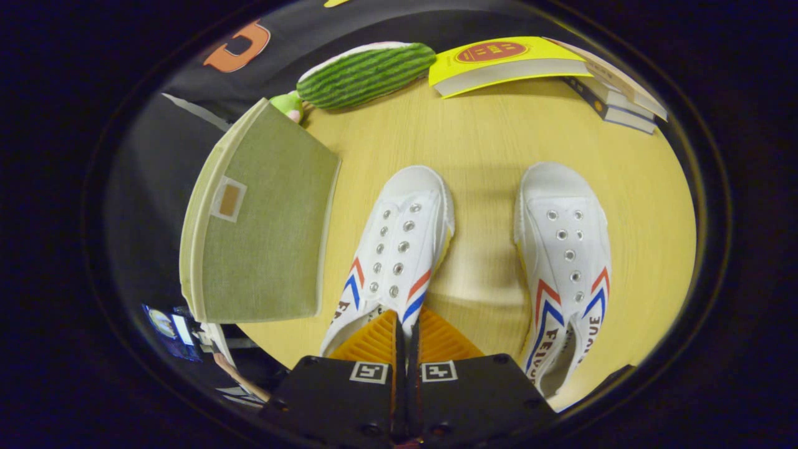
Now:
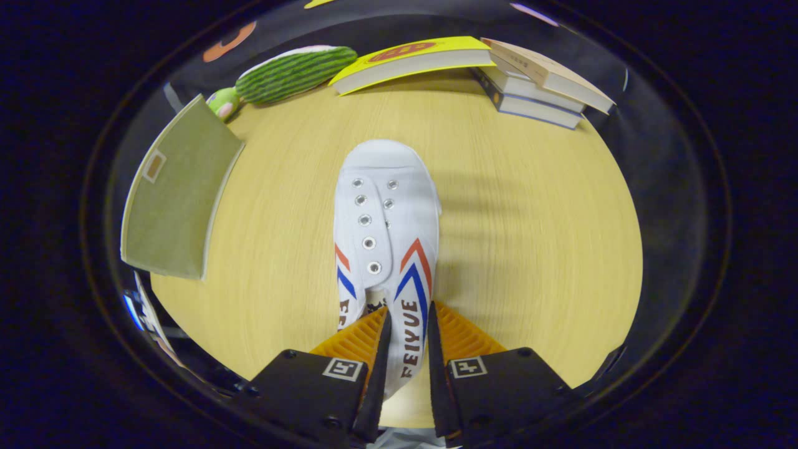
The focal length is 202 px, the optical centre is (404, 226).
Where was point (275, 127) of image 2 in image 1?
[375, 135]
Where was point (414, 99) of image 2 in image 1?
[531, 104]
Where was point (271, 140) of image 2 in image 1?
[381, 151]
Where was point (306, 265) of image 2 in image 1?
[494, 297]
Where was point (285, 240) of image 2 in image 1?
[462, 273]
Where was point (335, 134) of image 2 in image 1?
[475, 144]
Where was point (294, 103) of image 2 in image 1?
[384, 107]
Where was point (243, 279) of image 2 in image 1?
hidden
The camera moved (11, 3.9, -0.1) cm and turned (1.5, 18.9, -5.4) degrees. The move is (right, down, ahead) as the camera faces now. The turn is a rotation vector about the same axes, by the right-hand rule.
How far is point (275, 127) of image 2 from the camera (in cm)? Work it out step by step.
Match in image 1: (375, 135)
Lens distortion: too large to triangulate
Depth by eye ≈ 25.2 cm
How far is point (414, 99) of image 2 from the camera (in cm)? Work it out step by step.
Match in image 1: (531, 104)
Lens distortion: too large to triangulate
Depth by eye ≈ 23.7 cm
